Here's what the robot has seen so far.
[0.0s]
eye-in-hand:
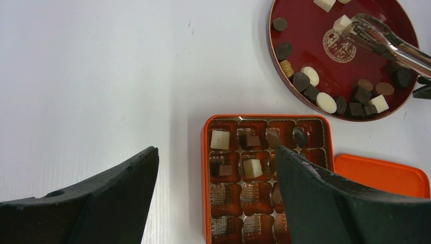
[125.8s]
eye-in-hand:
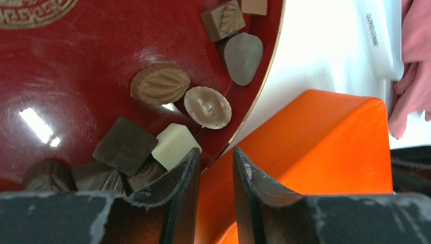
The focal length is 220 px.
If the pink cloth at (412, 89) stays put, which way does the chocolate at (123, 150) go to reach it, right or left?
right
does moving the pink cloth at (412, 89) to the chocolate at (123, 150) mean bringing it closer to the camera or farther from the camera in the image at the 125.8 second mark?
closer
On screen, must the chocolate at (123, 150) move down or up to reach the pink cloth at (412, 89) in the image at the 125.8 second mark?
up
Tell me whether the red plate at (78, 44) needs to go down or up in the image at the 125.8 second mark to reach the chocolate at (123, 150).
down
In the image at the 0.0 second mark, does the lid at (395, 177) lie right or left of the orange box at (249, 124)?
right
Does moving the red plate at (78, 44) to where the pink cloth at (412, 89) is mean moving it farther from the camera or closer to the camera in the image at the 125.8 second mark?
farther
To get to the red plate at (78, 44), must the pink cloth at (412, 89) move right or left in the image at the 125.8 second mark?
left
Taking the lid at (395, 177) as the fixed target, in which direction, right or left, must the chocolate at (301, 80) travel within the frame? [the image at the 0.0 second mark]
right
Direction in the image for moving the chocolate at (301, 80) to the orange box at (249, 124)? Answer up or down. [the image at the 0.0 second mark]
down
